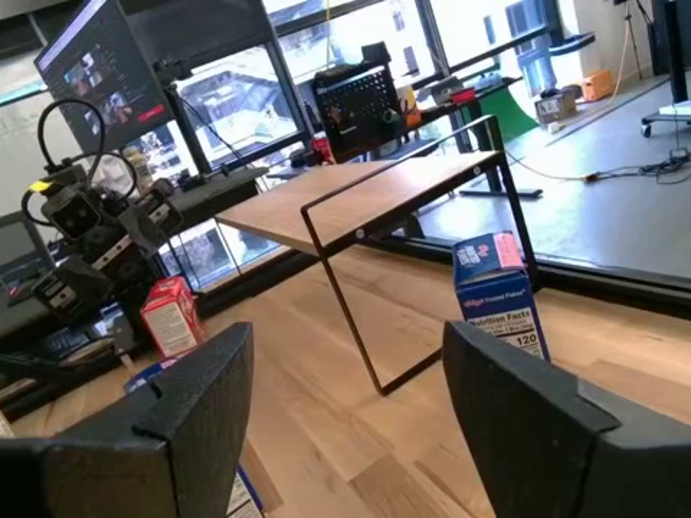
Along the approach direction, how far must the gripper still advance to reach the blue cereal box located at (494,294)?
~152 millimeters
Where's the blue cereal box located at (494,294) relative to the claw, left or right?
right
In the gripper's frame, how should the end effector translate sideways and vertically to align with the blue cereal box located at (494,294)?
right by 96 millimeters; down by 59 millimeters
